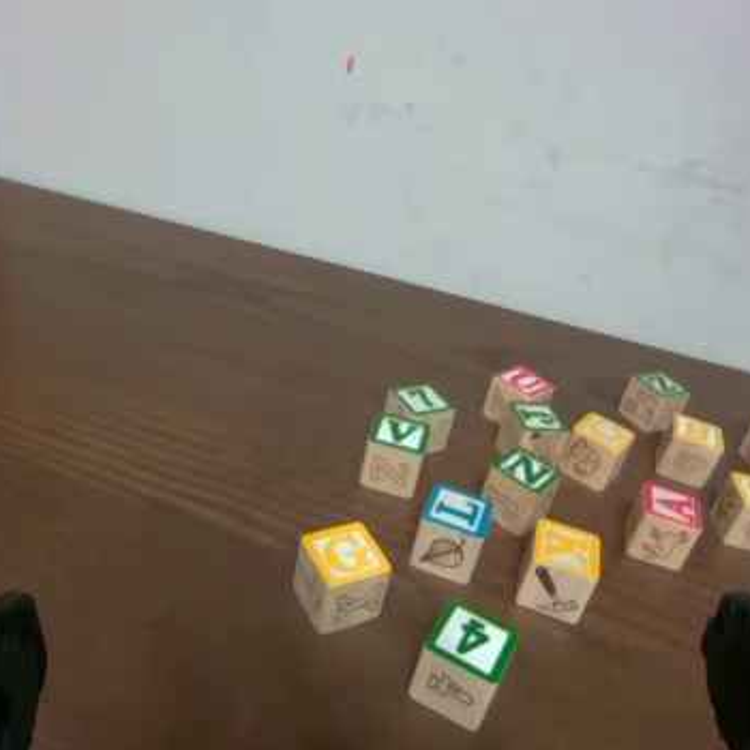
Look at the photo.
The width of the cube at x=457, y=515 is 3 cm.
The width of the block at x=472, y=643 is 3 cm.
Along the camera's viewing axis, the block at x=472, y=643 is 26 cm out.
